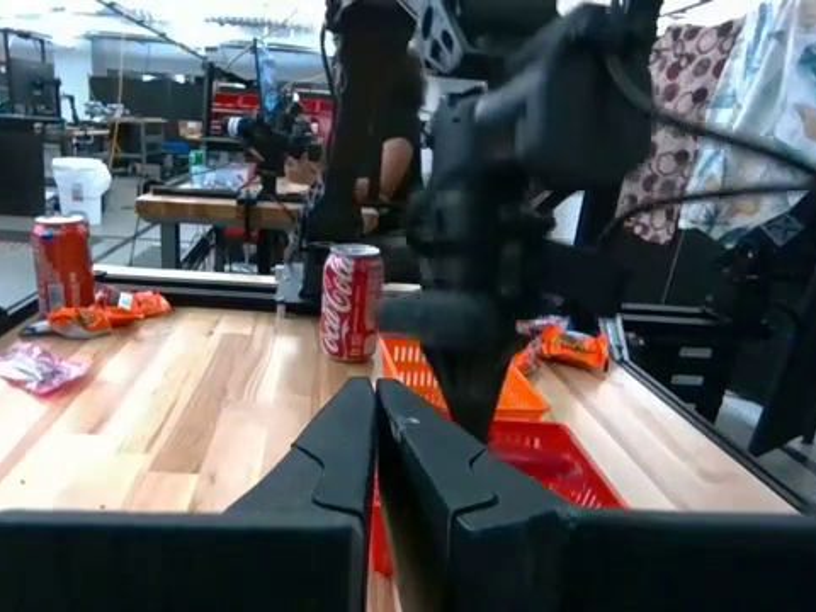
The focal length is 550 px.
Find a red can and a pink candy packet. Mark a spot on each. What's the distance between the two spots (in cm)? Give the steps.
Red can: pixel (352, 279), depth ≈ 58.5 cm
Pink candy packet: pixel (28, 366), depth ≈ 54.8 cm
Gap across the image ≈ 33.8 cm
Depth gap = 58.5 − 54.8 = 3.7 cm
Total distance = √(gap across the image² + depth gap²) = √(33.8² + 3.7²) = 34.0 cm
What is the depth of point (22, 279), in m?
3.522
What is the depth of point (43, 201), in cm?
519.1
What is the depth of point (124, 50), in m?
4.947
